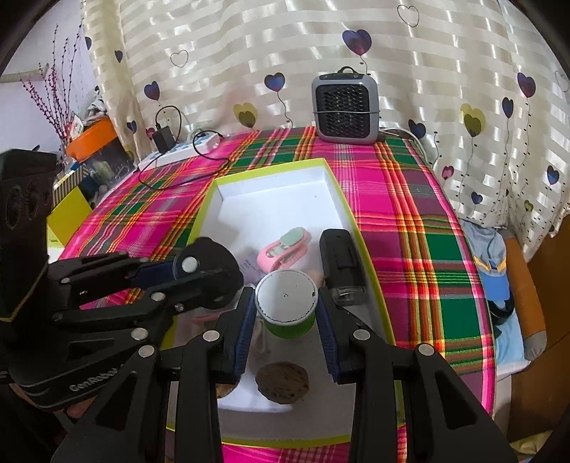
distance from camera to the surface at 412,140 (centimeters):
36.0
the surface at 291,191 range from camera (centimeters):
27.8
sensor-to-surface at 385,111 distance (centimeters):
38.5
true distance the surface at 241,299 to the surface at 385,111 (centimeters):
48.4
